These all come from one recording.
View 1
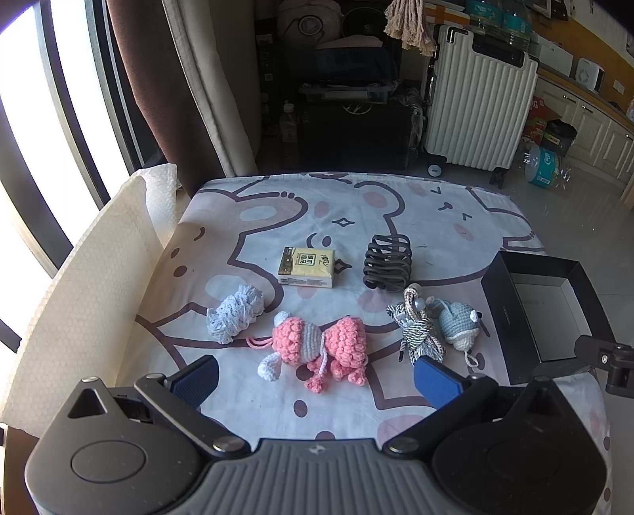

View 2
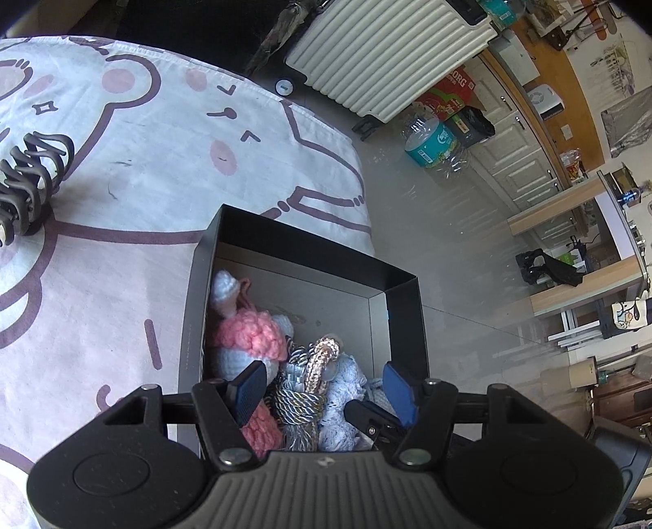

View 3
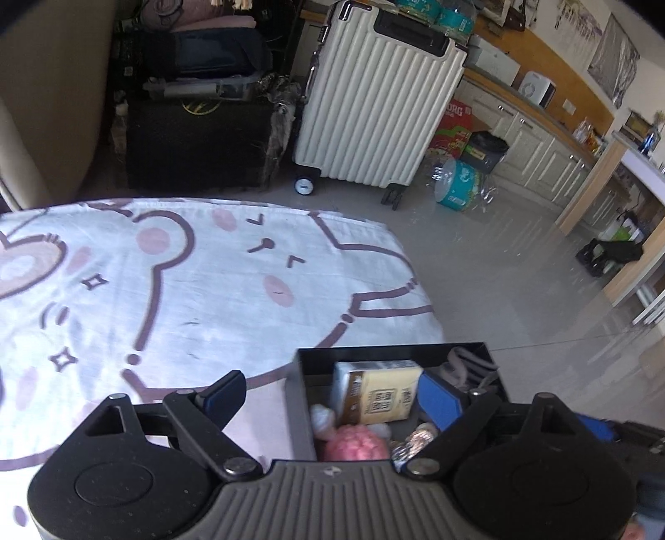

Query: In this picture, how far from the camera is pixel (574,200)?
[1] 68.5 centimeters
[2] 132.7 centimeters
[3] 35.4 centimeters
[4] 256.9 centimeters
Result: 2
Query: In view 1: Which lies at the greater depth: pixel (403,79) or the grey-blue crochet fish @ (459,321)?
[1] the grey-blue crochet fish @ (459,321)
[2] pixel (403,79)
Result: 2
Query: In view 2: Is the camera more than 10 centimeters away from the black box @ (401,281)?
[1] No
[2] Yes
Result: 2
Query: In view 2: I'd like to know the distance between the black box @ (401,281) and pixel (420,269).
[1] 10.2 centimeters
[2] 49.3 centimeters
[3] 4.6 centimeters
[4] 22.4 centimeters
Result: 2
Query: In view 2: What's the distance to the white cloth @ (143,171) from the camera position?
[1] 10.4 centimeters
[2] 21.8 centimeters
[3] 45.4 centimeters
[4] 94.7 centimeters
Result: 2
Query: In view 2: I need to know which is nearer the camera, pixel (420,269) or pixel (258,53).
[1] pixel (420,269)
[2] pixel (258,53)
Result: 2
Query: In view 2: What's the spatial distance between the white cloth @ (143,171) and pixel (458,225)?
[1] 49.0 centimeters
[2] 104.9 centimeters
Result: 2
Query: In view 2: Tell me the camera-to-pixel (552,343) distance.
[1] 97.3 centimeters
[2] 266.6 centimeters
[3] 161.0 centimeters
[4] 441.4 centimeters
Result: 3
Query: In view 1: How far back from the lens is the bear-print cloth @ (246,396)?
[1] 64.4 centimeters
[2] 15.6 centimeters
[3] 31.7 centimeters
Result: 3
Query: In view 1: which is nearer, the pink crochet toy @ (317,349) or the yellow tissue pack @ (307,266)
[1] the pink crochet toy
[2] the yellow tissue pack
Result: 1
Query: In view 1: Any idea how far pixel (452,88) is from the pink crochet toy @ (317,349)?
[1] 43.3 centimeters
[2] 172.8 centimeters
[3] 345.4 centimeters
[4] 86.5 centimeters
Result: 4
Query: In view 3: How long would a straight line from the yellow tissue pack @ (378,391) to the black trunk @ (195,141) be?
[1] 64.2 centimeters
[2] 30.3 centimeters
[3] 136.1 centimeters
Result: 1
